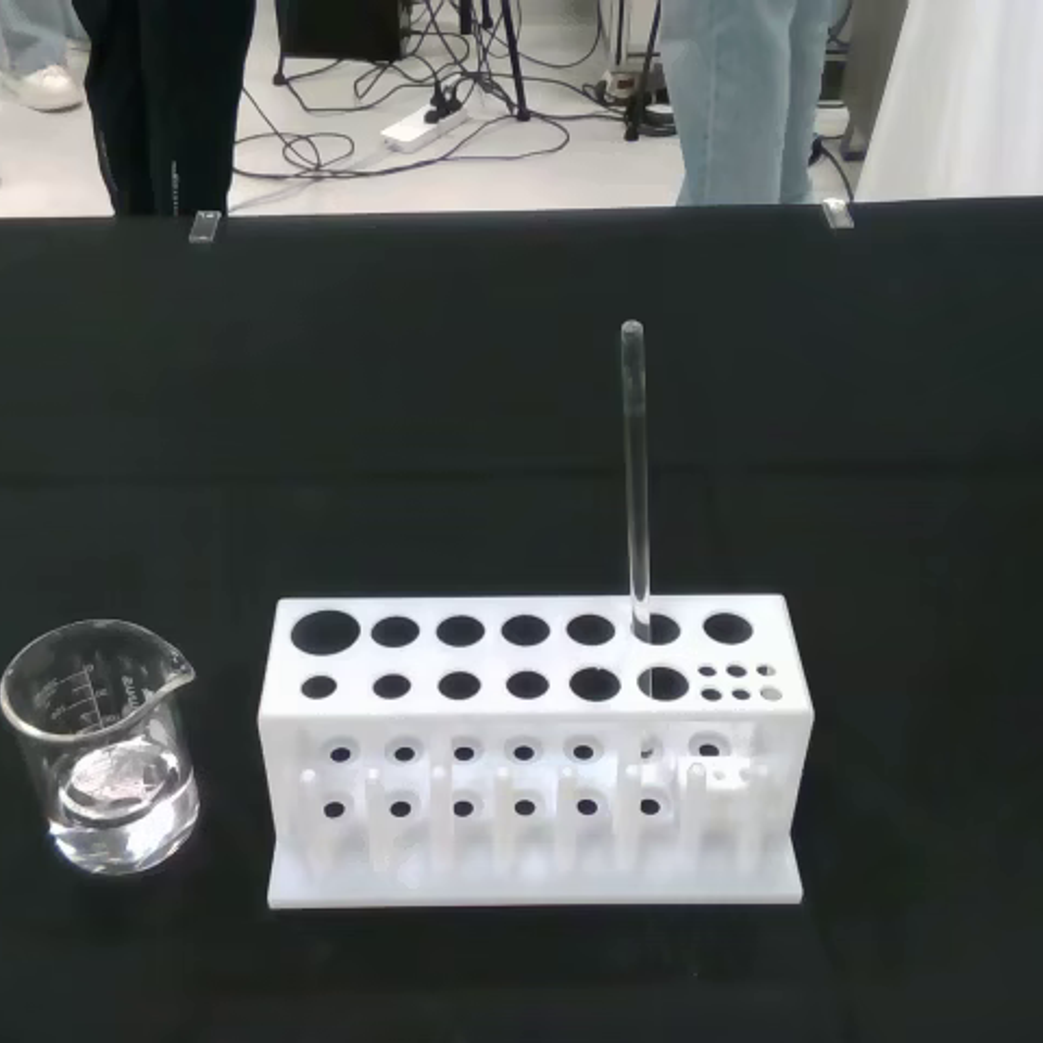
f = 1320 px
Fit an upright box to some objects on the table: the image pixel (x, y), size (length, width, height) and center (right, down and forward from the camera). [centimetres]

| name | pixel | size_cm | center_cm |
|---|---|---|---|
| glass beaker | [90, 707] | [7.0, 6.5, 9.6] | [-17.7, 10.2, 57.5] |

